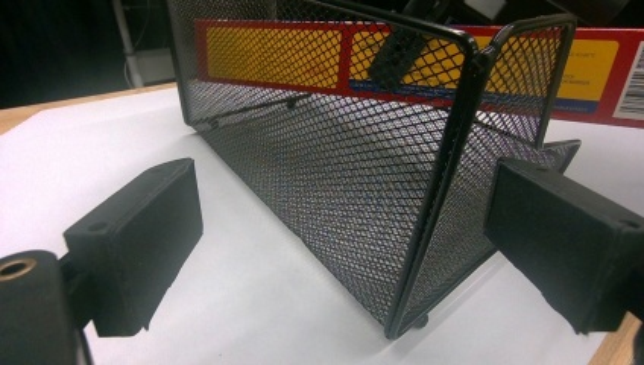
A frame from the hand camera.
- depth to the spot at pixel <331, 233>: 19cm.
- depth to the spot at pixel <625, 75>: 20cm.
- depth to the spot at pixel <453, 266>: 17cm.
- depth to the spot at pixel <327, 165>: 17cm.
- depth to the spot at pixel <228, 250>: 23cm.
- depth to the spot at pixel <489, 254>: 21cm.
